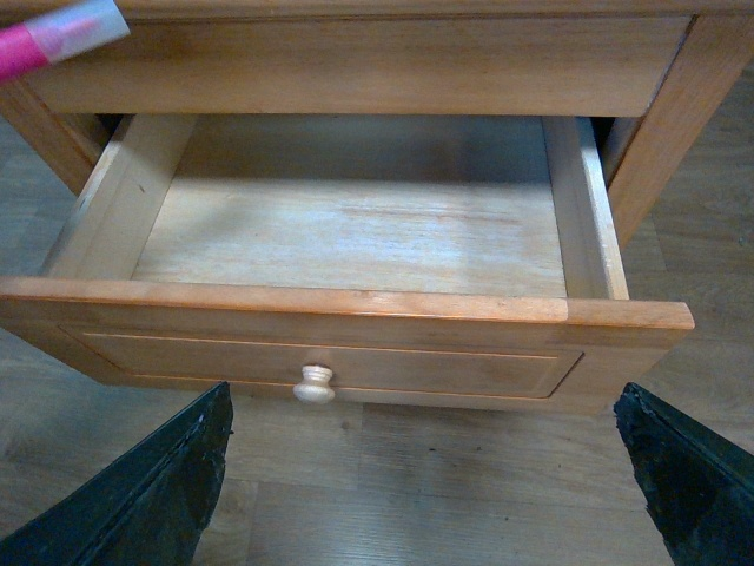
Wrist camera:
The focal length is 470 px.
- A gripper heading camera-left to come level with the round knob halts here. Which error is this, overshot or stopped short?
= stopped short
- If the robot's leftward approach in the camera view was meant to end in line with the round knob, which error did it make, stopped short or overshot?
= stopped short
